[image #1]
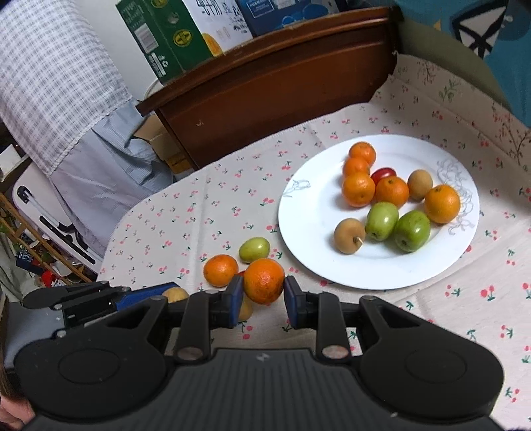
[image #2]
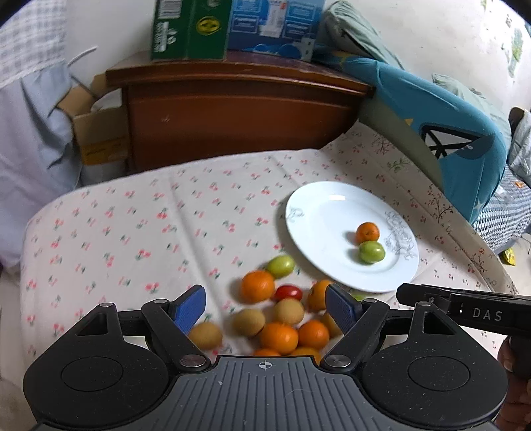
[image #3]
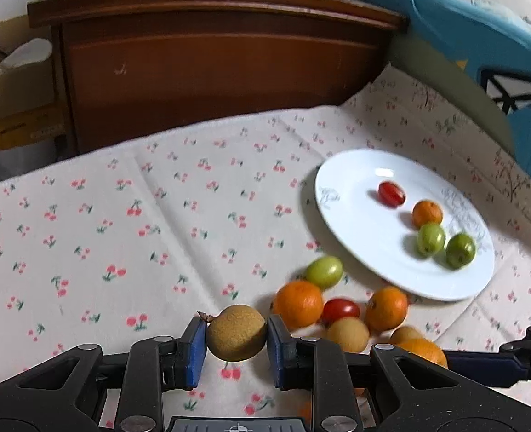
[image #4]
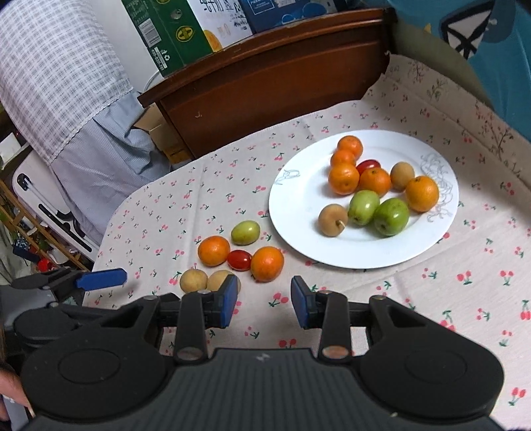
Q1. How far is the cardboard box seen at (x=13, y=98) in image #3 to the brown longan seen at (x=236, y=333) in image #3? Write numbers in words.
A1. Forty-nine centimetres.

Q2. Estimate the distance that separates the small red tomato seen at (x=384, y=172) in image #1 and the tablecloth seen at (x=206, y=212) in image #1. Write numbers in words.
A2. Twenty-three centimetres.

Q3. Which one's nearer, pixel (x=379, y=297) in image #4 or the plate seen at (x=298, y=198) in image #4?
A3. Pixel (x=379, y=297) in image #4.

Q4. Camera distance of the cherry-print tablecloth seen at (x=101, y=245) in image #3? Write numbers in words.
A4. Twenty-four centimetres.

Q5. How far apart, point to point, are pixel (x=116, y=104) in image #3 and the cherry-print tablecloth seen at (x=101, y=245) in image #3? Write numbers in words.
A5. Twenty centimetres.

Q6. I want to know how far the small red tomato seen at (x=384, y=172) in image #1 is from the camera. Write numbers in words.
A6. Twenty-two centimetres.

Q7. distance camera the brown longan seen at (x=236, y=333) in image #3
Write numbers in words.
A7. Thirteen centimetres.

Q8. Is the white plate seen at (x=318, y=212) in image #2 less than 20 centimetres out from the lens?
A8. No.

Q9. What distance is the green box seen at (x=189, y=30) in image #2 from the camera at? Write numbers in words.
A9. Twenty-six centimetres.

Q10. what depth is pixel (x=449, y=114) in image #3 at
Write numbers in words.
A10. Forty centimetres.

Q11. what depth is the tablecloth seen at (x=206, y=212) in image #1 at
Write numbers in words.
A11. Thirty-four centimetres.

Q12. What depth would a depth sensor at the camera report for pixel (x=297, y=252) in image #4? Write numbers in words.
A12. Twenty-three centimetres.

